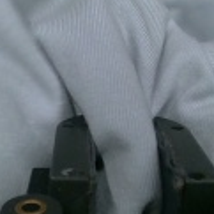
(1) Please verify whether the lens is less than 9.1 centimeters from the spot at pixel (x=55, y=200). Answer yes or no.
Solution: yes
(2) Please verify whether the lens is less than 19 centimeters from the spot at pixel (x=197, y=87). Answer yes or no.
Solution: yes
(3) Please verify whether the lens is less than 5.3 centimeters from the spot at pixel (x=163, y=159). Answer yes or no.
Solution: no
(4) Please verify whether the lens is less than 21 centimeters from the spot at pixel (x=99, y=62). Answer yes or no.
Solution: yes
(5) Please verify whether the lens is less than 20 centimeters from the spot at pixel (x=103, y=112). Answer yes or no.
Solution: yes
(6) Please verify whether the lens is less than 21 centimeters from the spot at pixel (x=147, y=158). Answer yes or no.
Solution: yes
